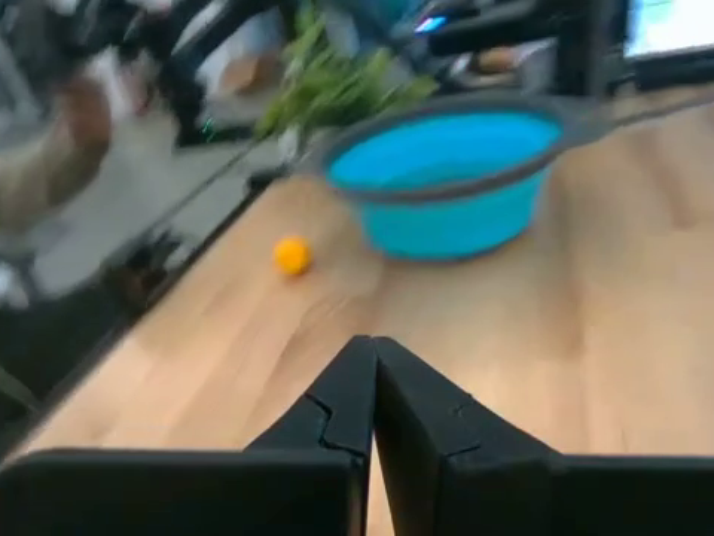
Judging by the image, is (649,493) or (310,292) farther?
(310,292)

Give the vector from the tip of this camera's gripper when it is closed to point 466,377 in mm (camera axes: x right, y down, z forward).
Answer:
(57, 43, 171)

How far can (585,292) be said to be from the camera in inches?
12.57

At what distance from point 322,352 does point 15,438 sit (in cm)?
21.4

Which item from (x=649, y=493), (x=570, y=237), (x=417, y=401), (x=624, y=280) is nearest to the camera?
(x=649, y=493)

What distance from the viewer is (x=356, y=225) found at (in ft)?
1.519

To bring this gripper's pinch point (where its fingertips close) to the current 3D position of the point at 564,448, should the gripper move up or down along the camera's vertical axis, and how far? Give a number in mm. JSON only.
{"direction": "down", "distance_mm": 66}

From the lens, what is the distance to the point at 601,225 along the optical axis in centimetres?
37.9

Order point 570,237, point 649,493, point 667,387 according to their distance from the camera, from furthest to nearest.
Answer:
point 570,237 > point 667,387 > point 649,493

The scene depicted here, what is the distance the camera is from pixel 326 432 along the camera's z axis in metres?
0.063

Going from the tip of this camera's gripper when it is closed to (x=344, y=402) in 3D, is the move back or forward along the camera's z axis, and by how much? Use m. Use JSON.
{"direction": "back", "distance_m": 0.038}

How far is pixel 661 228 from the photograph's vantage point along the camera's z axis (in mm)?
361

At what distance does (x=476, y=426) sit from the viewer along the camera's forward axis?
66mm

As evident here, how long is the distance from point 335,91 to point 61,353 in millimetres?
332

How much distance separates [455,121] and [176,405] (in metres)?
0.345

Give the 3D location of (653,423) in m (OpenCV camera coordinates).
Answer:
(0.140, 0.074, 0.233)

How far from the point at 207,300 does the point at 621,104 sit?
0.516 m

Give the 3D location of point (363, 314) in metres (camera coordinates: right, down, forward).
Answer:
(0.004, 0.033, 0.347)

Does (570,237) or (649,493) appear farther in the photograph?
(570,237)

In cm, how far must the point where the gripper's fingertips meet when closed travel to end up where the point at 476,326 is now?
21.6

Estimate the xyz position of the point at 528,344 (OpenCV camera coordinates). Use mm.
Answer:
(102, 46, 292)

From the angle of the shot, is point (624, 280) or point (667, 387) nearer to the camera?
point (667, 387)

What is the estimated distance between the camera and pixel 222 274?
0.439 metres

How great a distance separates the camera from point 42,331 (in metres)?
0.418

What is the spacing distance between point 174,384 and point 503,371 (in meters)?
0.215

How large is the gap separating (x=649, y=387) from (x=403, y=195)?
0.173 metres

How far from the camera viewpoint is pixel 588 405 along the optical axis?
0.249 metres
